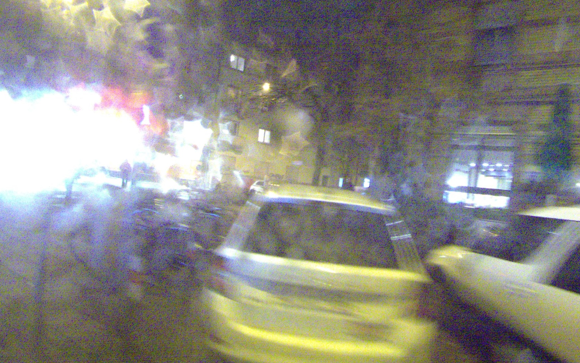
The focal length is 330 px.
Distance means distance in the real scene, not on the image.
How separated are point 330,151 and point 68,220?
112 feet

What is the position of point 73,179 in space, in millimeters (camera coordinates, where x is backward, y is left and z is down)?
(-10427, 6937, -66)

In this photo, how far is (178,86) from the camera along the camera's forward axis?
3.06 m

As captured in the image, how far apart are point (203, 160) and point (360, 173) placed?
21.1 metres

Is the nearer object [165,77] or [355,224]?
[355,224]

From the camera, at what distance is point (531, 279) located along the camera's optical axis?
254 centimetres

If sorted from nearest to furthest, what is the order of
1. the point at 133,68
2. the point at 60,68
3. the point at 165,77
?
the point at 133,68
the point at 165,77
the point at 60,68

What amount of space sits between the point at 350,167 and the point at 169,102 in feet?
107

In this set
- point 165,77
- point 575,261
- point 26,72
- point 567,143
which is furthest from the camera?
point 26,72

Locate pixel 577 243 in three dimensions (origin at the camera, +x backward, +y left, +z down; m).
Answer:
(-2.31, -2.05, 0.43)

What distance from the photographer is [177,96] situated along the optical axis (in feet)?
9.99

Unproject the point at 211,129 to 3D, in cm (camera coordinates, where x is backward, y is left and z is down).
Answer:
(-3134, 753, -475)

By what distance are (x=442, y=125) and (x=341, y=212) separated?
4506 mm

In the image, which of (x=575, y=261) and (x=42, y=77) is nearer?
(x=575, y=261)

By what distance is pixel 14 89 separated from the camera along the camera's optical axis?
24.5m

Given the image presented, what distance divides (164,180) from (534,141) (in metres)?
21.2

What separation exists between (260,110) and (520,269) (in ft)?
21.8

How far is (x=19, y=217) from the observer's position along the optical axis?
695 centimetres

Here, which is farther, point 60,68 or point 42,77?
point 42,77

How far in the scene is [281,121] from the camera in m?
35.5

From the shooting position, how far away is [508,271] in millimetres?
2799

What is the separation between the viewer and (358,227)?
2421 mm

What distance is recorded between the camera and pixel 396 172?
759cm
